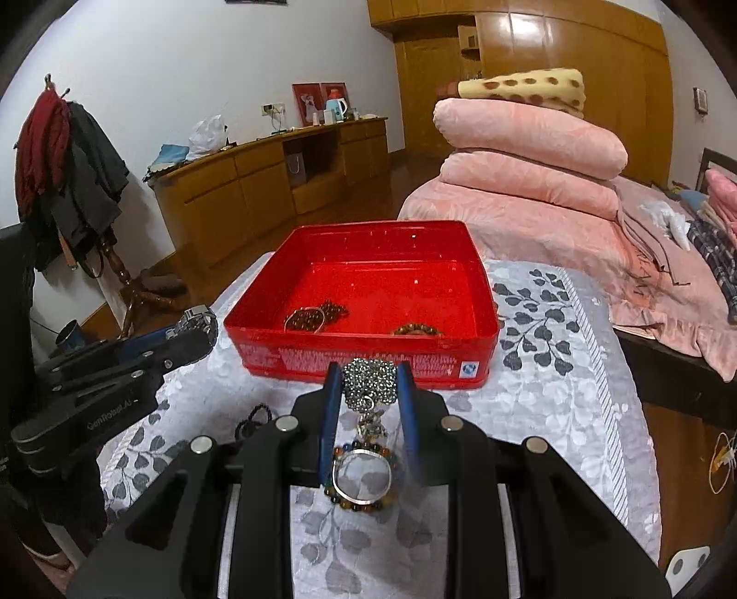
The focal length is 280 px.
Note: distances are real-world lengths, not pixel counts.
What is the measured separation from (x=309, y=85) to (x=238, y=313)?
2.72 m

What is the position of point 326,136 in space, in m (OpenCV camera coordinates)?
(-0.351, -1.353, 2.005)

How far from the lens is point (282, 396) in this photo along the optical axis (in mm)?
256

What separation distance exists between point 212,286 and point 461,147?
54.81 inches

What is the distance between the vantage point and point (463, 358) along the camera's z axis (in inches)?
8.42

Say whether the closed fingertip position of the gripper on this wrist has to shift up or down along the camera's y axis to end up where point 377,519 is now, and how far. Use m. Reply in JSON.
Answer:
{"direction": "down", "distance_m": 0.118}

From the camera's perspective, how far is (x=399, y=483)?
0.582 feet

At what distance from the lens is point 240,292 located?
40.4 centimetres

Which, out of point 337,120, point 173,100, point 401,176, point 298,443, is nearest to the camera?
point 298,443

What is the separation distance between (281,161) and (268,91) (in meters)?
0.85

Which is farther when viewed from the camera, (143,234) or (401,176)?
(401,176)

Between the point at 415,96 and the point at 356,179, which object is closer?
the point at 356,179

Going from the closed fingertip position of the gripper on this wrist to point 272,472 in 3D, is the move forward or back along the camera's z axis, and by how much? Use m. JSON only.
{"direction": "back", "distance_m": 0.074}

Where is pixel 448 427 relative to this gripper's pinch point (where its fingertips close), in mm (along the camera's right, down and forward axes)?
(21, -2, -58)

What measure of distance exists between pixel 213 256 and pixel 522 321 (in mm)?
1620

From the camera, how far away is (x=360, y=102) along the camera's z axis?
264.4 centimetres

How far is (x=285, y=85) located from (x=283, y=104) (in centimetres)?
19.8

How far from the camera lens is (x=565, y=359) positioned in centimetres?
24.3

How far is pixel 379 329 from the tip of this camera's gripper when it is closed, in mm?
188

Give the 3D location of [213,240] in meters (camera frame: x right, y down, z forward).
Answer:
(-0.899, -0.354, 1.425)

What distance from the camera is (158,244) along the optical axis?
58.29 inches

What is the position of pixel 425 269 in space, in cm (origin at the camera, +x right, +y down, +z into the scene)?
(8.1, -4.7, 40.3)

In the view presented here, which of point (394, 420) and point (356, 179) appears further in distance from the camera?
point (356, 179)

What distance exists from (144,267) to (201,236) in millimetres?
569

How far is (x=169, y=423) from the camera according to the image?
0.23 meters

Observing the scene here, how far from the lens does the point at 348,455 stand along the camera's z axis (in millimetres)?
204

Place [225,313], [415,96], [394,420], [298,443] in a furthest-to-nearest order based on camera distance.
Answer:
[415,96] → [225,313] → [394,420] → [298,443]
